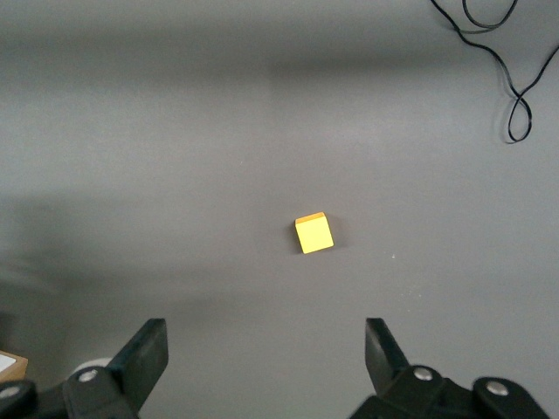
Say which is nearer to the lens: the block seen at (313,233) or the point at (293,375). The block seen at (313,233).
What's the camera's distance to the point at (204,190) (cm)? Approximately 58.7 cm.
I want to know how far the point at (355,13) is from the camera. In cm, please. Approximately 54.3 cm.
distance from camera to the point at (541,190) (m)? Approximately 0.573 m.
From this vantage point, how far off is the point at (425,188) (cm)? Approximately 57.7 cm.
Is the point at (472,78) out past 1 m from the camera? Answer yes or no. No.
